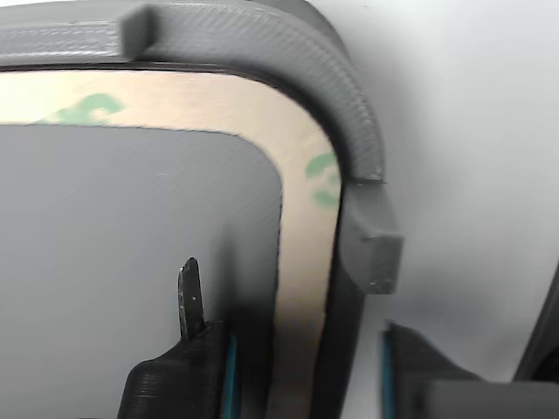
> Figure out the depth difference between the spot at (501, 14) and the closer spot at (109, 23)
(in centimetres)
About 6.3 cm.
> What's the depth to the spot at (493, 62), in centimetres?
About 15.4 cm.
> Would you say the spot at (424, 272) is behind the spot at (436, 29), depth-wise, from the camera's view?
yes
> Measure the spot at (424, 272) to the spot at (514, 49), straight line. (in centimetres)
Roughly 7.7 cm in a straight line.
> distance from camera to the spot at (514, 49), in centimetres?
About 15.2 cm.
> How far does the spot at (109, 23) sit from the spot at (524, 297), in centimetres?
Roughly 16.6 cm in a straight line.
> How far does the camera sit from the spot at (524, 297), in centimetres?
That's 19.5 cm.
